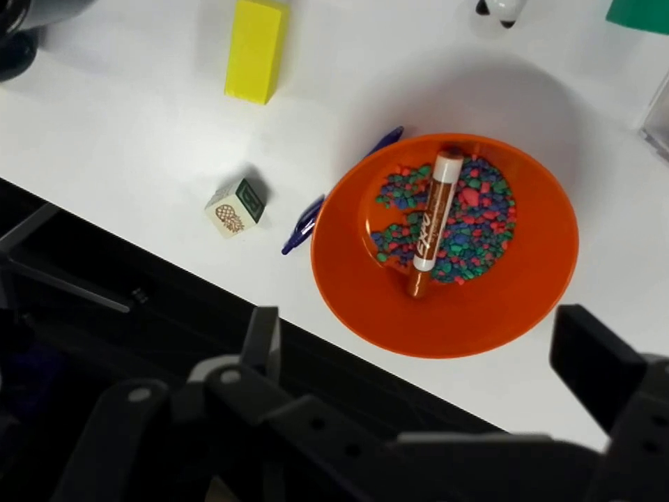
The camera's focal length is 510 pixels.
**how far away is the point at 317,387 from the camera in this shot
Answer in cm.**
150.3

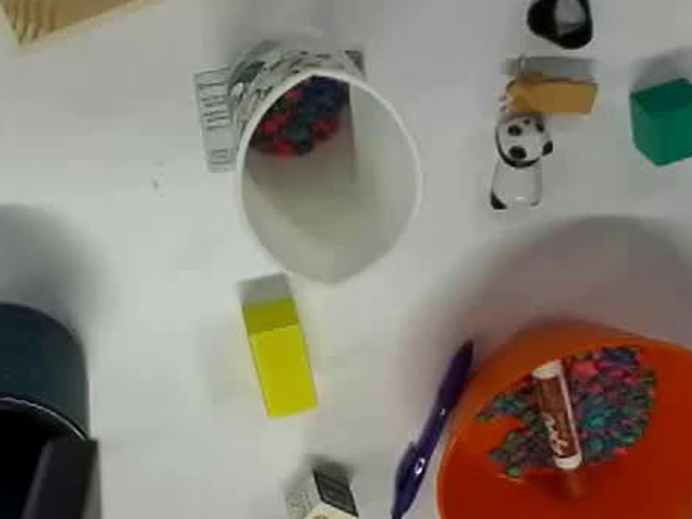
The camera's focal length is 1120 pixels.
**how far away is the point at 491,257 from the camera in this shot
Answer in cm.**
63.7

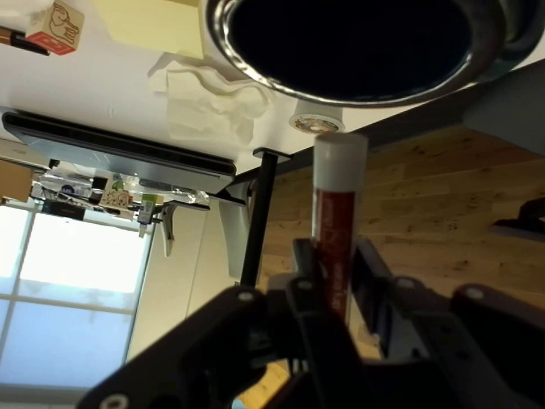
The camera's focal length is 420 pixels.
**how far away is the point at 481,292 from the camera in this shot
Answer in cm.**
11.7

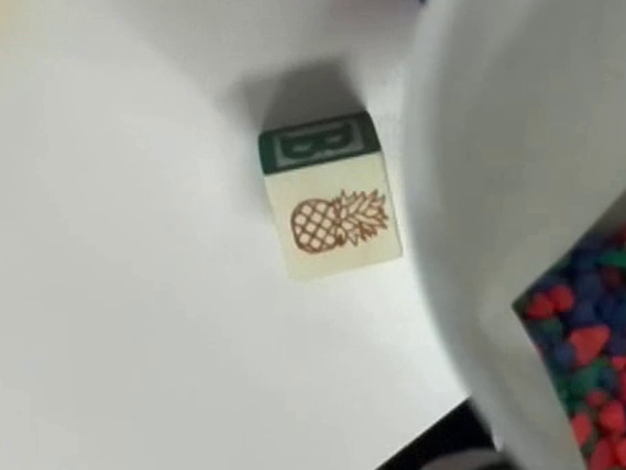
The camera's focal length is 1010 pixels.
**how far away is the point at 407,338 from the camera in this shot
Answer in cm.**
30.7

